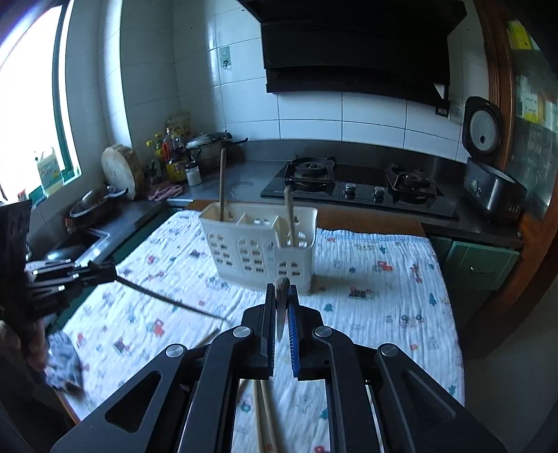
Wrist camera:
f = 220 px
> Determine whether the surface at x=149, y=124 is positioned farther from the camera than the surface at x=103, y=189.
yes
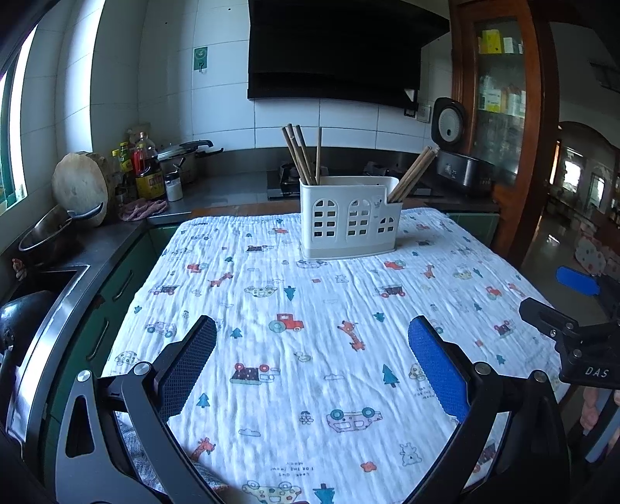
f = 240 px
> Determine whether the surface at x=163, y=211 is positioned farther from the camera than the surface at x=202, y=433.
yes
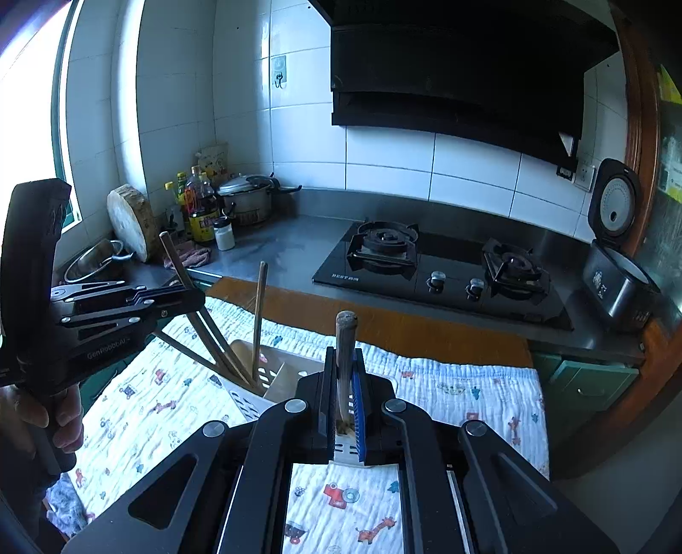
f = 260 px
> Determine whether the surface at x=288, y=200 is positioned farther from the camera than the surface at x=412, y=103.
yes
